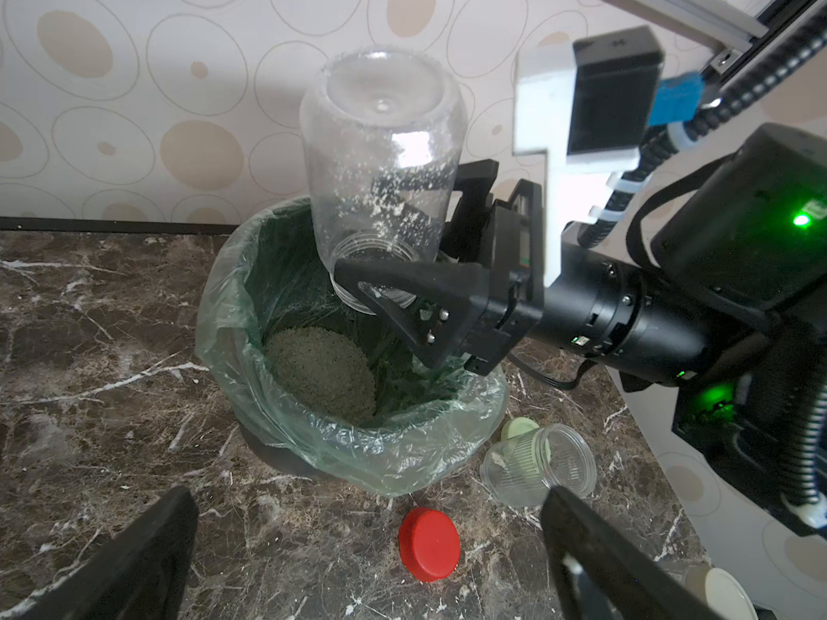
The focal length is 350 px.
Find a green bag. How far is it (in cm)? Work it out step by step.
Position in the image: (439, 409)
Edge pixels: (216, 258), (453, 469)
Apparent size = √((453 - 216)² + (469 - 258)²) = 317 px
True size ≈ 22.1 cm
Distance from the camera = focal length × true size / apparent size = 350 × 22.1 / 317 = 24.4 cm
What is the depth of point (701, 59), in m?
0.561
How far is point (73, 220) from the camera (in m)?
0.496
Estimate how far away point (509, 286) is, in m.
0.159
